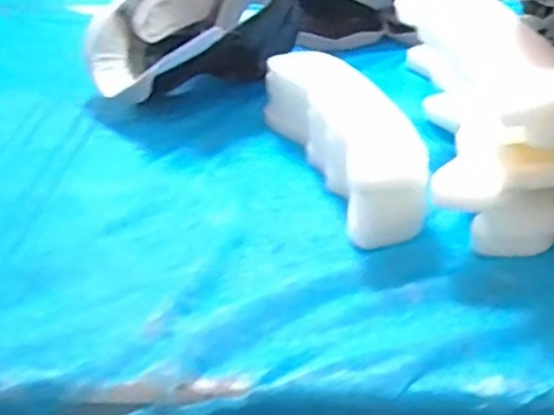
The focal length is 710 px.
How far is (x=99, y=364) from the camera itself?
20.13 inches

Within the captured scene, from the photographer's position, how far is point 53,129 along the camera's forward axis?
79.5 centimetres

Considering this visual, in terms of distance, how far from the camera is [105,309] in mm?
556

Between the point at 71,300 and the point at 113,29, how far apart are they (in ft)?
1.244

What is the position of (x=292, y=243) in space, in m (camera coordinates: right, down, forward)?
(0.015, 0.030, 0.604)

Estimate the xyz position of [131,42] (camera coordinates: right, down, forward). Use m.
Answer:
(-0.167, -0.192, 0.824)

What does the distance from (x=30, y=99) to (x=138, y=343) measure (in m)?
0.435

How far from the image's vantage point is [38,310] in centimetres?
55.9

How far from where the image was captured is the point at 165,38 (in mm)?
846

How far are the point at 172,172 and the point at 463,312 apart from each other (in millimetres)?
311

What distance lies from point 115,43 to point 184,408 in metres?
0.484

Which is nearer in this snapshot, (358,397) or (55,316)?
(358,397)

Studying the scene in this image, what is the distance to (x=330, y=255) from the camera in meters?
0.586

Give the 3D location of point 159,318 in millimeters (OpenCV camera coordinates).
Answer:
(-83, 80, 536)

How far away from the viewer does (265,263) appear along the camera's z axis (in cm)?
58.5

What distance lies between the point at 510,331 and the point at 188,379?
22.9 centimetres

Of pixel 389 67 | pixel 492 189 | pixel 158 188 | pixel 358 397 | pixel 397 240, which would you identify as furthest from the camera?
pixel 389 67

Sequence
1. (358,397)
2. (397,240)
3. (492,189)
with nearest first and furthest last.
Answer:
1. (358,397)
2. (492,189)
3. (397,240)

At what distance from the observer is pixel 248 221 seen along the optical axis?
0.627 m

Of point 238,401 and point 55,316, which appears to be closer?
point 238,401

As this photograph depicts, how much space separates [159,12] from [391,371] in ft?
1.792

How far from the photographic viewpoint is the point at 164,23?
85.2 cm

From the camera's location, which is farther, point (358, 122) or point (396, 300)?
point (358, 122)
